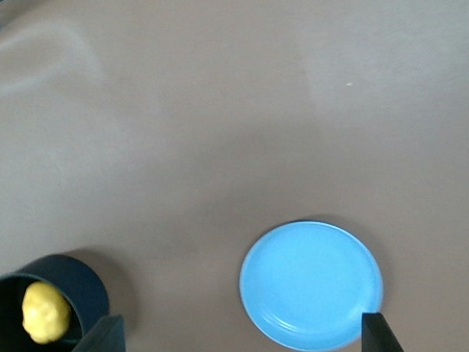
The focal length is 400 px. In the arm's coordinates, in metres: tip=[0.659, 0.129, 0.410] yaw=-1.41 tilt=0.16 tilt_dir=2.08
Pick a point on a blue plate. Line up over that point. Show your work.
Blue plate: pixel (310, 278)
Going straight down, the gripper lands at: (302, 167)
Offset right in the picture ≈ 0.012 m
Offset up in the picture ≈ -0.162 m
Picture right, in the arm's axes = (cos(yaw), sin(yaw)) = (cos(-1.41), sin(-1.41)) = (0.160, -0.987)
Picture up, in the arm's axes = (-sin(yaw), cos(yaw)) = (0.987, 0.160)
Move = offset right · picture right + offset up · picture up = 0.012 · (0.160, -0.987) + (-0.162) · (0.987, 0.160) = (-0.158, -0.038) m
New position = tip + move = (0.659, 0.129) + (-0.158, -0.038) = (0.501, 0.091) m
Length of the move = √((-0.158)² + (-0.038)²) = 0.163 m
Lined up before moving (within 0.02 m)? 0.163 ≥ 0.02, so no
